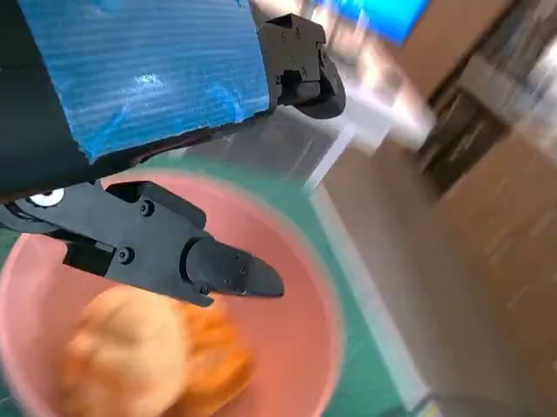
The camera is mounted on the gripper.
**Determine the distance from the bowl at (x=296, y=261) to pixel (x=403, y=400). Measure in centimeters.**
24.2 cm.

